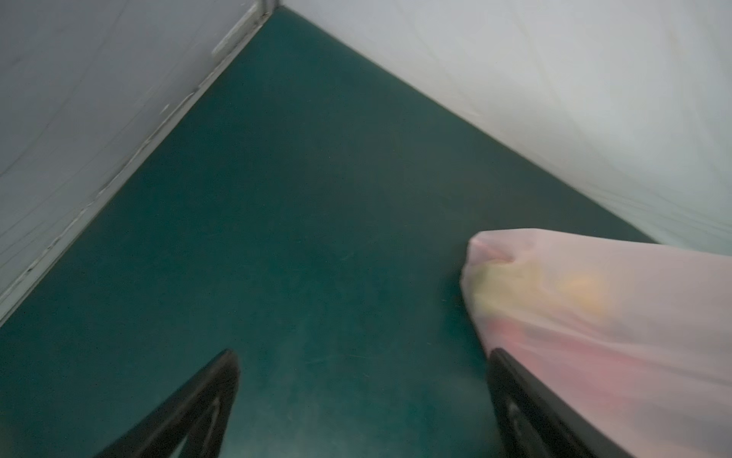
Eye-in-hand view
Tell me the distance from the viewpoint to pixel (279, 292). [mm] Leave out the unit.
279

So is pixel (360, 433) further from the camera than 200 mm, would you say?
yes

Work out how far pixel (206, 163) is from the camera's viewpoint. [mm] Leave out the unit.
298

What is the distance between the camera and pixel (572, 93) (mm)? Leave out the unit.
372

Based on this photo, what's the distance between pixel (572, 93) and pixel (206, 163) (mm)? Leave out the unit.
506

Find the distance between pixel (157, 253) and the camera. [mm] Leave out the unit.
258

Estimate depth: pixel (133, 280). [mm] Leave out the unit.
246

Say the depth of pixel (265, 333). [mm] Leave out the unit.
263

